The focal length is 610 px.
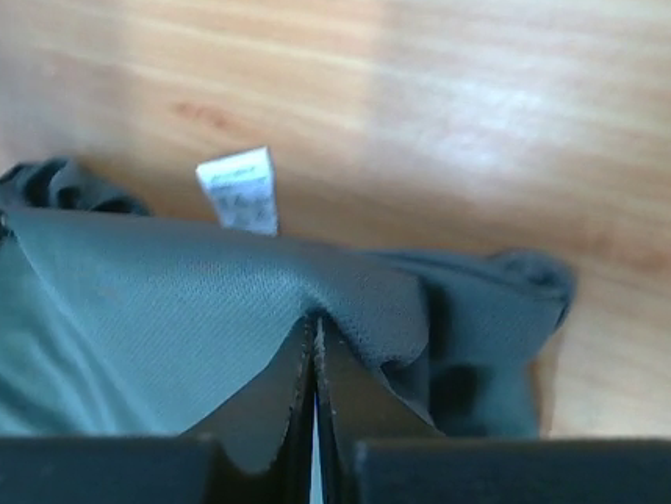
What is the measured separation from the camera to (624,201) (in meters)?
0.13

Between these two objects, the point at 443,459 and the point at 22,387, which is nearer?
the point at 443,459

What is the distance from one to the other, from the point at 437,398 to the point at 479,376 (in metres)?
0.01

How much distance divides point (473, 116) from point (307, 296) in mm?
58

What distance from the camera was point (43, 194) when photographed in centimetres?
23.4

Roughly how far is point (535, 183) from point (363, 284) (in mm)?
46

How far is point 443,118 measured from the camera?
14.8 cm

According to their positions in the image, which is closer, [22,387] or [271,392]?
[271,392]

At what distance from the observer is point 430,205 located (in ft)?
0.52

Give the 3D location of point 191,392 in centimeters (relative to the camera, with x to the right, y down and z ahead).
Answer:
(-4.4, 4.2, 18.2)

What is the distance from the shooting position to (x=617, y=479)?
33 mm

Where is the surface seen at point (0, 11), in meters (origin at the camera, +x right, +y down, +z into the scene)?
(-0.131, -0.094, 0.231)

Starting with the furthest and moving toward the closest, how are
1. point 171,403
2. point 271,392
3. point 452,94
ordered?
point 171,403
point 452,94
point 271,392

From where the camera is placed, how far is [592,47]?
125mm

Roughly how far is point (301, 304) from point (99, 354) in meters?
0.09

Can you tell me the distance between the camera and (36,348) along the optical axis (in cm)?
22.6

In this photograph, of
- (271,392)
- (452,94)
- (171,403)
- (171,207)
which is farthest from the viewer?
(171,207)

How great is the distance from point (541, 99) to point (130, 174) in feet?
0.49

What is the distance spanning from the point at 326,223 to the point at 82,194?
0.10 metres

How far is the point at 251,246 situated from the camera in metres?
0.16

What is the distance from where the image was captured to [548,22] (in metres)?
0.13

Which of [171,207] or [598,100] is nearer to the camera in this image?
[598,100]

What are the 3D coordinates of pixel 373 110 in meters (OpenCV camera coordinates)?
(0.010, -0.037, 0.158)
